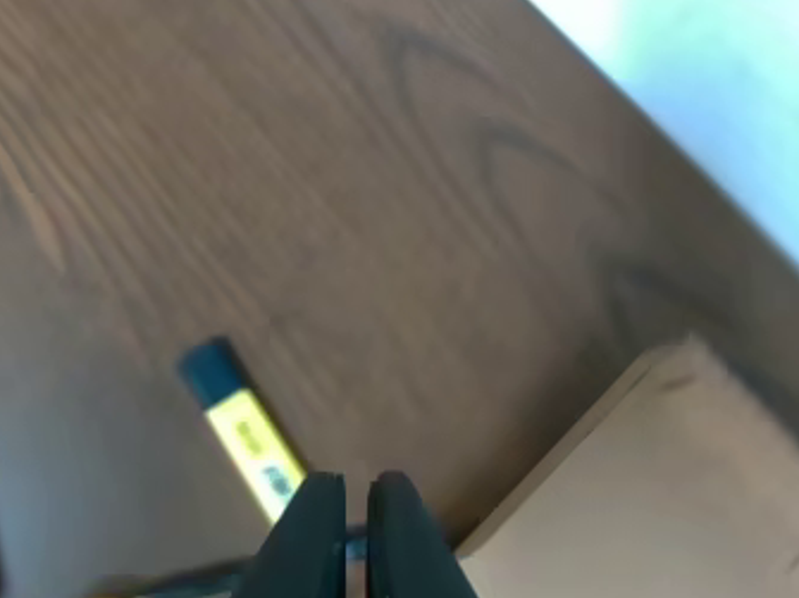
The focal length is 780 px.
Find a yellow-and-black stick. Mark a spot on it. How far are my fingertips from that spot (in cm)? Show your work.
Where the fingertips would meet: at (344, 514), depth ≈ 9.5 cm
Yellow-and-black stick: at (244, 425), depth ≈ 40.3 cm
Forward = object depth − fingertip depth = 40.3 − 9.5 = 30.8 cm
Right of the fingertips ≈ -5.5 cm
Down from the fingertips ≈ 6.2 cm
Distance = √(forward² + right² + down²) = √(30.8² + (-5.5)² + 6.2²) = 31.9 cm
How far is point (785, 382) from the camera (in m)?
0.482
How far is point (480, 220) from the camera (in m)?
0.480
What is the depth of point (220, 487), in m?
0.406
